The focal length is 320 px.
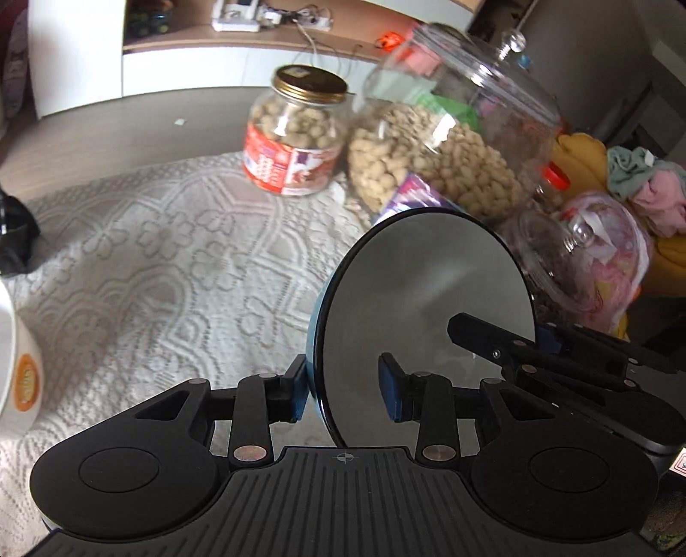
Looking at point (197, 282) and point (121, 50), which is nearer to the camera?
point (197, 282)

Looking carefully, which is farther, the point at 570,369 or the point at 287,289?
the point at 287,289

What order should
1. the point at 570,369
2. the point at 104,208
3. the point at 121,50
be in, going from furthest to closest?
the point at 121,50 > the point at 104,208 > the point at 570,369

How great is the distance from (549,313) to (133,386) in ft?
1.253

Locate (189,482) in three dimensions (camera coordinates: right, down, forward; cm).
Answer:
(-3.0, 3.9, 4.8)

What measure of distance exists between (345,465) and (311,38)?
5.861 ft

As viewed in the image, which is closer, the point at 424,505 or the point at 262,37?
the point at 424,505

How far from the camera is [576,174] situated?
2.486 ft

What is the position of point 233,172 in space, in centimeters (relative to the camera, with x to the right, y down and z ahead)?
(-14.3, -14.3, 38.4)

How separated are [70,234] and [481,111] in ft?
1.561

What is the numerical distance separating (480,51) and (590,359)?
0.320 m

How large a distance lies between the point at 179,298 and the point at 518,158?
0.393 metres

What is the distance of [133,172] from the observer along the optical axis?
0.328 meters

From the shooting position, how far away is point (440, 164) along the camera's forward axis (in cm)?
34.4

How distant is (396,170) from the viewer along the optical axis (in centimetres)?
34.5

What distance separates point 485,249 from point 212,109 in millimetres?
1342

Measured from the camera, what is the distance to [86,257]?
0.834 feet

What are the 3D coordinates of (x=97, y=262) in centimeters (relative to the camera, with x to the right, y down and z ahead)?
(-25.2, -2.1, 25.8)

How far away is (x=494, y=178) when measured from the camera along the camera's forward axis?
0.328m

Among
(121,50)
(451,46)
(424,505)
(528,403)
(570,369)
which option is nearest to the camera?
(424,505)

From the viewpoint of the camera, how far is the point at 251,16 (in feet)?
3.763

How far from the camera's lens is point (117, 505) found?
0.120 ft

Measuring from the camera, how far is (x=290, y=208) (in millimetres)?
382
